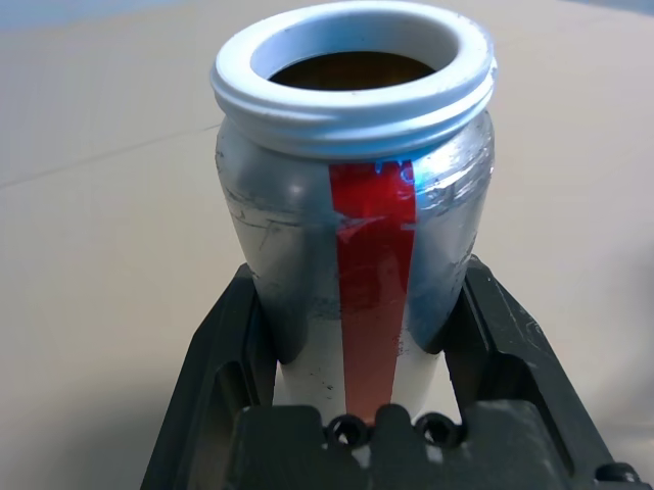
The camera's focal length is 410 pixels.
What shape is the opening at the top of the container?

The opening is round.

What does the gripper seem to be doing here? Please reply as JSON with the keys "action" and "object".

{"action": "holding or grasping", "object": "silver container with a white rim"}

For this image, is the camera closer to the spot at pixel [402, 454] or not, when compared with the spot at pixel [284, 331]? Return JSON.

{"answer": true}

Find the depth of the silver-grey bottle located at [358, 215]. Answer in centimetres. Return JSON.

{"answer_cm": 6.2}

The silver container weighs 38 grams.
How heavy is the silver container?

38 grams

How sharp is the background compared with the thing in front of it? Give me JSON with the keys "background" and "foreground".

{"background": "soft and blurry", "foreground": "fairly sharp"}

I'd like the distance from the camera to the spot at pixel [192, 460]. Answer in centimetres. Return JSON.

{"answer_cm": 6.2}

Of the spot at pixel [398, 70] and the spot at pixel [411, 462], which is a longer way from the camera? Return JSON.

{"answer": "spot at pixel [398, 70]"}

